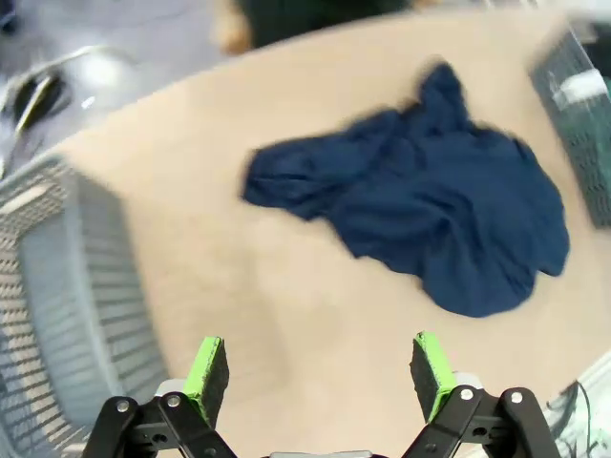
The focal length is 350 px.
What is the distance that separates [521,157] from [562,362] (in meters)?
0.289

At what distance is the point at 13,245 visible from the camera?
14.50 inches

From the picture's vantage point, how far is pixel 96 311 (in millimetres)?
260

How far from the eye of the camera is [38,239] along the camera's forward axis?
0.379 meters

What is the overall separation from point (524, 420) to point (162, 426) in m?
0.104

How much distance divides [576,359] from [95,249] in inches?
24.05

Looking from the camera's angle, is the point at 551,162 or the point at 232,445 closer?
the point at 232,445

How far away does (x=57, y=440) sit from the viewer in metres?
0.306

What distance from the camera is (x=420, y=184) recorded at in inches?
12.28

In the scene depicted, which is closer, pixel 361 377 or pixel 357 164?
pixel 357 164

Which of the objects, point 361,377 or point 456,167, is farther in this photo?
point 361,377

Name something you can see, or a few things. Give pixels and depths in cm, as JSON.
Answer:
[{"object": "navy garment", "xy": [430, 219], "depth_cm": 31.4}]

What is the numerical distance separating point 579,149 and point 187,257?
52.9 cm

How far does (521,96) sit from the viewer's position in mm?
400

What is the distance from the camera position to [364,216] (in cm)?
34.2

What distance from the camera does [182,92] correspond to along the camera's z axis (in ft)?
1.323

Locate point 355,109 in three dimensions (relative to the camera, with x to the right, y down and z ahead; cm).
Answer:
(5.9, -15.0, 39.8)

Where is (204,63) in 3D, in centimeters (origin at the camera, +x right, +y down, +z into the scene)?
(-44.2, -73.7, 133.3)
